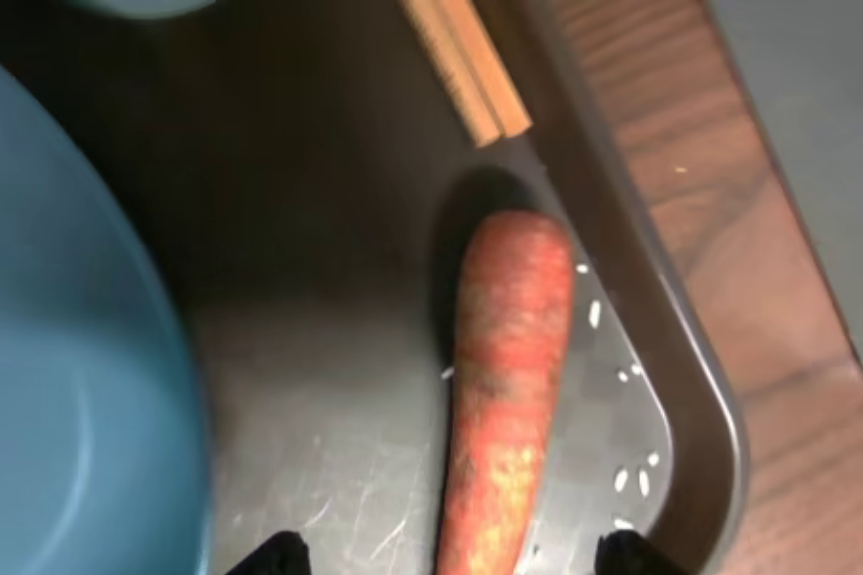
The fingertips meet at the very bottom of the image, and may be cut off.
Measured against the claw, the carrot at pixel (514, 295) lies right.
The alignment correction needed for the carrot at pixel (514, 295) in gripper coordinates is 0.6 inches to the right and 0.8 inches up.
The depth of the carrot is 5.5 inches.
